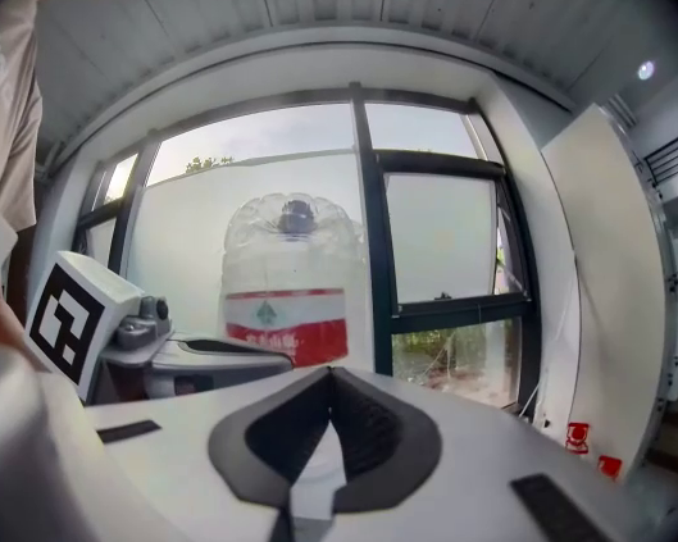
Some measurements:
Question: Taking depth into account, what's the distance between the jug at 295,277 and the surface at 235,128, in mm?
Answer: About 1479 millimeters.

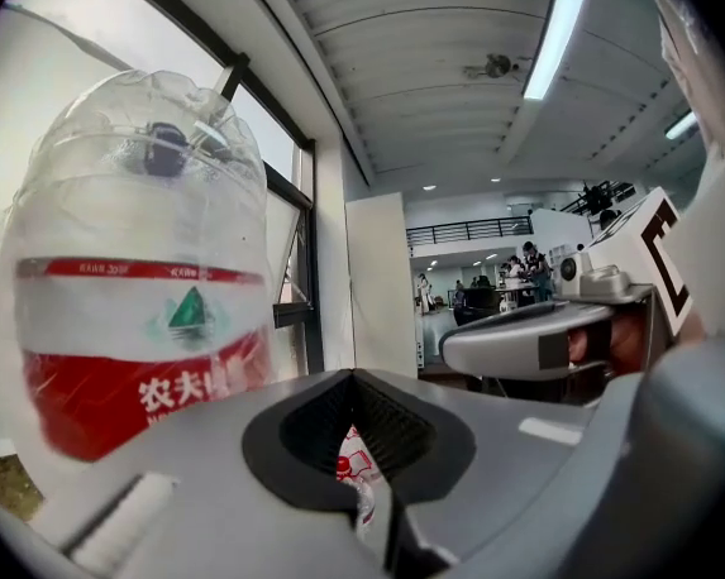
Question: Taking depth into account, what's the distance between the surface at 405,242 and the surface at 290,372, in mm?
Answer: About 1241 millimeters.

